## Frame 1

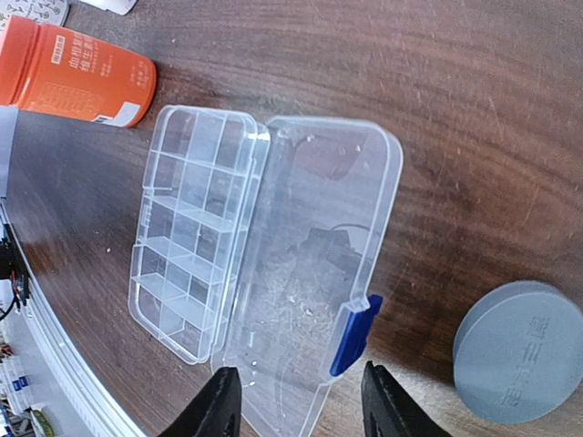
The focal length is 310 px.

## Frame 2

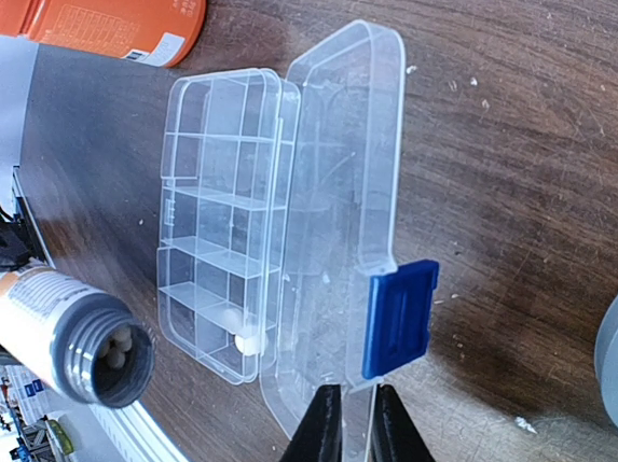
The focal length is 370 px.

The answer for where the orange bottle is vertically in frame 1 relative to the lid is up.
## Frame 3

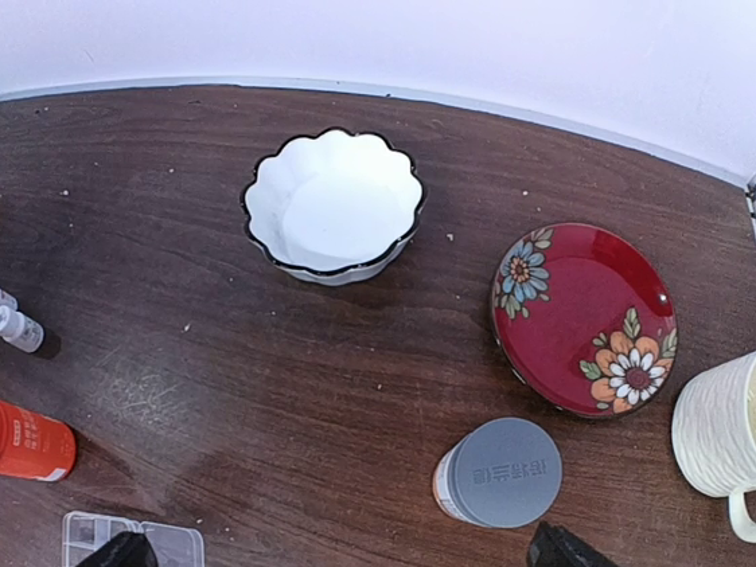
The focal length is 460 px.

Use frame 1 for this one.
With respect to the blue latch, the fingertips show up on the left side of the frame.
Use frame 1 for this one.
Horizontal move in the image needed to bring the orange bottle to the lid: right.
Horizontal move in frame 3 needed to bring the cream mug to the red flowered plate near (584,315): left.
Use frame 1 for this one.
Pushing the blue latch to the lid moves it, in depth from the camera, farther
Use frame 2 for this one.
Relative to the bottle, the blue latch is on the right in the image.
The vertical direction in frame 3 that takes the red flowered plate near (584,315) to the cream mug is down.
